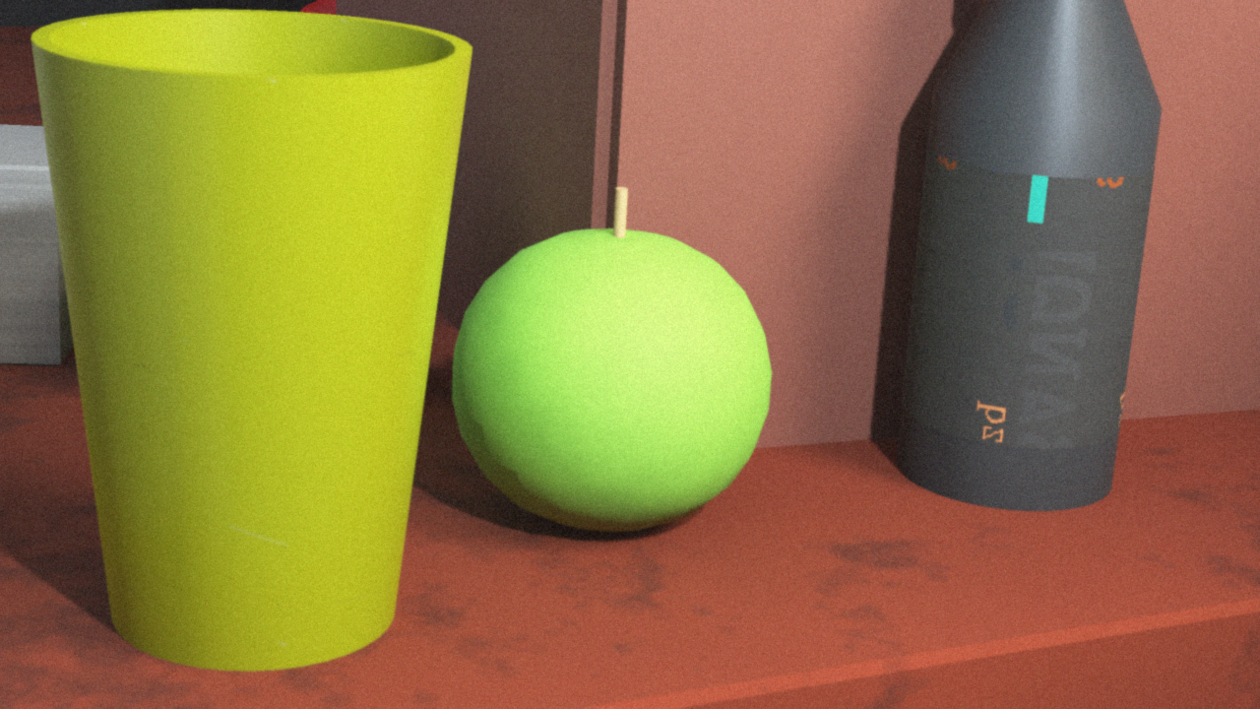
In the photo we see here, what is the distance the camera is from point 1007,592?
1.365ft

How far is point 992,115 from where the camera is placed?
440mm

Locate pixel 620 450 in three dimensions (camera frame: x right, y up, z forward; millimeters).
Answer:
(-2, -19, 404)

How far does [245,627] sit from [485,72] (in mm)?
215

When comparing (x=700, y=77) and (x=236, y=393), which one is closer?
(x=236, y=393)

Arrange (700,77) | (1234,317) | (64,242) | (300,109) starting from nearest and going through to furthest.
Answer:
1. (300,109)
2. (64,242)
3. (700,77)
4. (1234,317)

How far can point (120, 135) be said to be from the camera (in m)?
0.328

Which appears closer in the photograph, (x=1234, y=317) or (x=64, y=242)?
(x=64, y=242)

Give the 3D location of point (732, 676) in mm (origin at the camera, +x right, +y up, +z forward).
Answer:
(19, -59, 372)

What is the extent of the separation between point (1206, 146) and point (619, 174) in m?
0.157

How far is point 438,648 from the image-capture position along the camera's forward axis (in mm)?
376

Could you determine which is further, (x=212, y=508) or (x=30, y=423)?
(x=30, y=423)

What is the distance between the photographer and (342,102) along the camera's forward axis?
328 mm

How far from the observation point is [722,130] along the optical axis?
463 millimetres

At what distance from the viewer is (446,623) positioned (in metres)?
0.387

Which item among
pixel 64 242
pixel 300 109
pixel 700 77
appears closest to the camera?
pixel 300 109

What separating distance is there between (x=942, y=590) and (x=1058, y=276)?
0.254 feet

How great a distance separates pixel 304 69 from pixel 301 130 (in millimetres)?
68

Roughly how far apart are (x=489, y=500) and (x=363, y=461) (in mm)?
94

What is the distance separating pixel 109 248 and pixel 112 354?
0.064 feet

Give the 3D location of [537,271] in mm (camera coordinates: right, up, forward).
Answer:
(-19, 17, 415)

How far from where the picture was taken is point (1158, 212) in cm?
51.3

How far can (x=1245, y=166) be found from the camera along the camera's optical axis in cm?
51.8
